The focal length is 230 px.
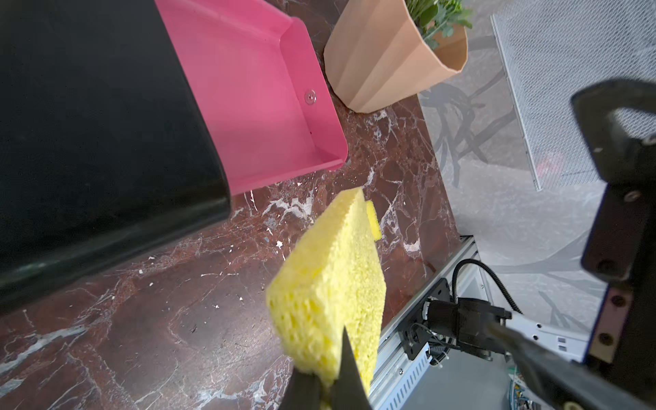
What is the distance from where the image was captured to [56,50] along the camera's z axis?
9.5cm

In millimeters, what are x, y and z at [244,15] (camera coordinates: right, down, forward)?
(-85, -185, 240)

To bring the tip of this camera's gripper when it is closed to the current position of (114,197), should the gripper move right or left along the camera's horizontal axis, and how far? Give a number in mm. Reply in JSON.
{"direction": "left", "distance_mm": 92}

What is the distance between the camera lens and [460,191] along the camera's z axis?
69.5 centimetres

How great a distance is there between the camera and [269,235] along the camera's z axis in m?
0.328

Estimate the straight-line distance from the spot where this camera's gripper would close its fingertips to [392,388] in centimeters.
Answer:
43.7

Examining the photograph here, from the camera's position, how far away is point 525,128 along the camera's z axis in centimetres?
46.6

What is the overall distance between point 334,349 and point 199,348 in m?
0.271

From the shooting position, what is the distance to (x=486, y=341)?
0.387 m

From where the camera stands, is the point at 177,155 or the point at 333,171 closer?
the point at 177,155

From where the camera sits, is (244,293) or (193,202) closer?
(193,202)

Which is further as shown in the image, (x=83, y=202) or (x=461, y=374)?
(x=461, y=374)

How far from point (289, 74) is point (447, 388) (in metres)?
0.670

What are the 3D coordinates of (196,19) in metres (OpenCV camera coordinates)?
(-0.119, -0.158, 0.210)

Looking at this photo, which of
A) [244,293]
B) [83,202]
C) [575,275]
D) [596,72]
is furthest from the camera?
[575,275]

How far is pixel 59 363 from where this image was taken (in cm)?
20.1

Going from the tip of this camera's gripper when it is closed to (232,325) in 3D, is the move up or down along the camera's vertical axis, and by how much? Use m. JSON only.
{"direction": "down", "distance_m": 0.090}

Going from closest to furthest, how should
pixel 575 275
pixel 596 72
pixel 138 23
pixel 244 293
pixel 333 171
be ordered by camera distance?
pixel 138 23 → pixel 244 293 → pixel 333 171 → pixel 596 72 → pixel 575 275

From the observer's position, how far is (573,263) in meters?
0.549

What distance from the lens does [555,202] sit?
54.3 cm

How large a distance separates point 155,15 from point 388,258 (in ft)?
1.502

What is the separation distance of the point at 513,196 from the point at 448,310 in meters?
0.360

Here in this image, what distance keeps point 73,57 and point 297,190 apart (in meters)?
0.278

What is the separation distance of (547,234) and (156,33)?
2.613ft

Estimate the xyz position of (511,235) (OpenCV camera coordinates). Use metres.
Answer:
(0.506, 0.080, 0.628)

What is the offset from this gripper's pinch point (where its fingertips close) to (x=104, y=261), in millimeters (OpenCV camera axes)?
(-93, -28, 0)

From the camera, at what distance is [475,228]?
693 mm
